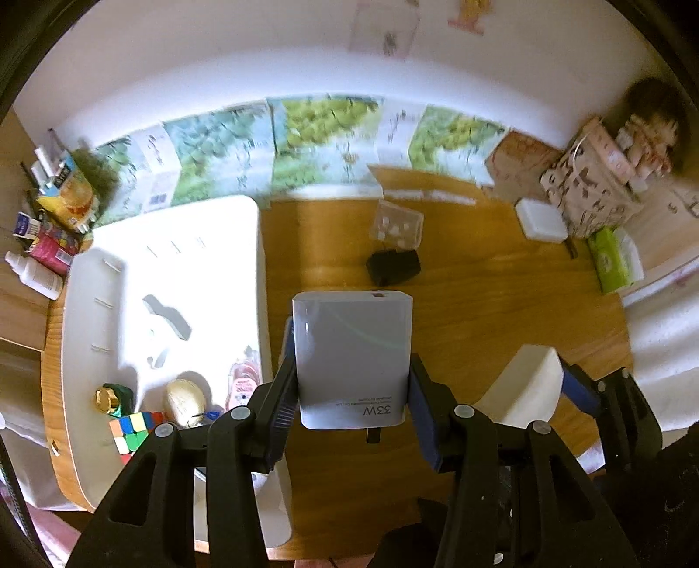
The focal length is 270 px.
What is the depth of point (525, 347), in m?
0.120
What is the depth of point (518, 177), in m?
0.423
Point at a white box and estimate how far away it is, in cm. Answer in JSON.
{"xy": [541, 219], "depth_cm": 35.8}
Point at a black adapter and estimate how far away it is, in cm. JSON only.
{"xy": [393, 265], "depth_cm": 29.5}
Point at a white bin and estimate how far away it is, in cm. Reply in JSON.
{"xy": [258, 271], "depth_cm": 22.2}
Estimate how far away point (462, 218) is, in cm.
36.3
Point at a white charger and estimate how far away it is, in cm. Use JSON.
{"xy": [352, 356], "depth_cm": 9.6}
